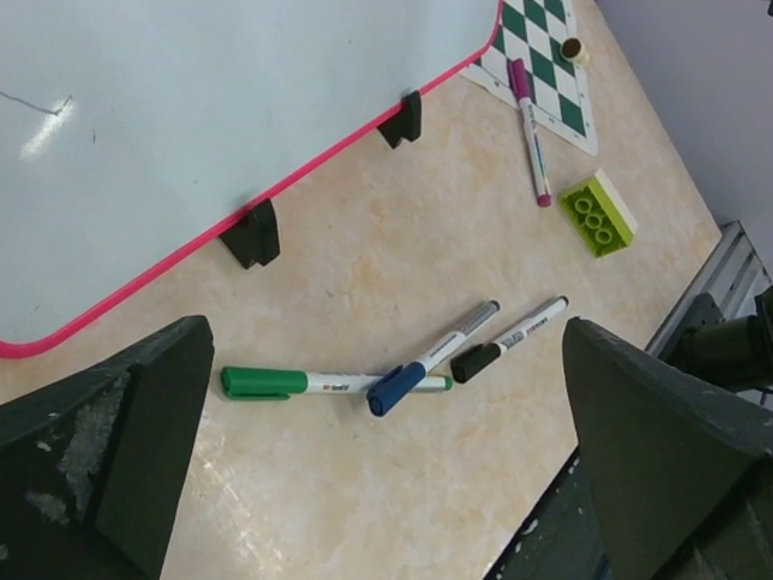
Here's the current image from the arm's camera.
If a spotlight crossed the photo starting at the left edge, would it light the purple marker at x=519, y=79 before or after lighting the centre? after
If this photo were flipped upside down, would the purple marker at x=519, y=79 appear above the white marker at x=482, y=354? no
